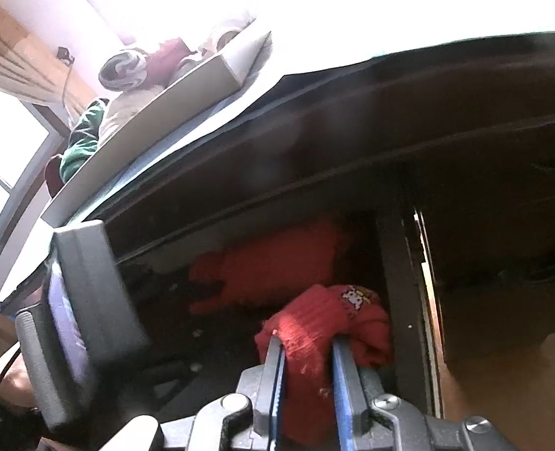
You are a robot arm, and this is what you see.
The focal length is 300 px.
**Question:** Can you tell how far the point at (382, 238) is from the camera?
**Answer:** approximately 6.2 inches

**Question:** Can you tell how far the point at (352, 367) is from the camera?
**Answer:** approximately 3.5 inches

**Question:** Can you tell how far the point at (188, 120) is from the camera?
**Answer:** approximately 8.4 inches

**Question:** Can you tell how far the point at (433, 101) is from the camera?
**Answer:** approximately 4.8 inches

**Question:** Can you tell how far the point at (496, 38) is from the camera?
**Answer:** approximately 3.4 inches

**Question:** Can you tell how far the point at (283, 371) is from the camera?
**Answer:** approximately 3.7 inches

